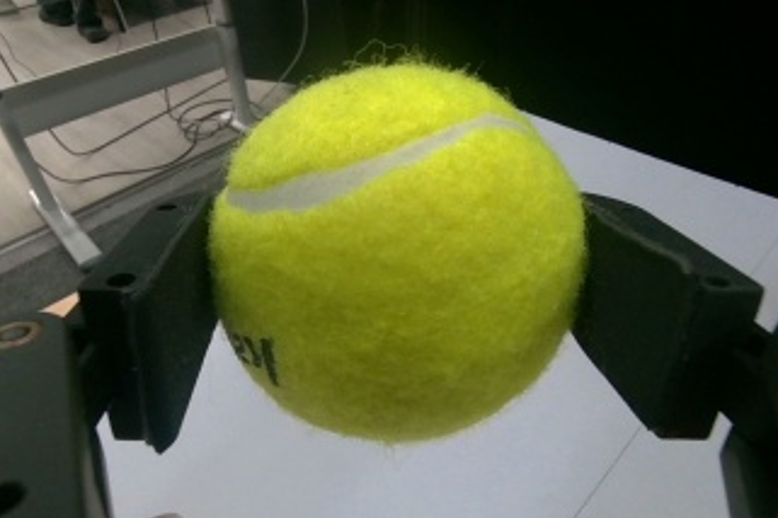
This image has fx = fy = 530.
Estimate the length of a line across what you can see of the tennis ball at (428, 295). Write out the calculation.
Physical size ~ 6.6 cm
Edges: (279, 109), (511, 398)
Size in pixels = sqrt((511 - 279)**2 + (398 - 109)**2) = 371 px
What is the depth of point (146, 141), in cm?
213.1
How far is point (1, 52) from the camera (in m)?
3.00
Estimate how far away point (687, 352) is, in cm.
7.8
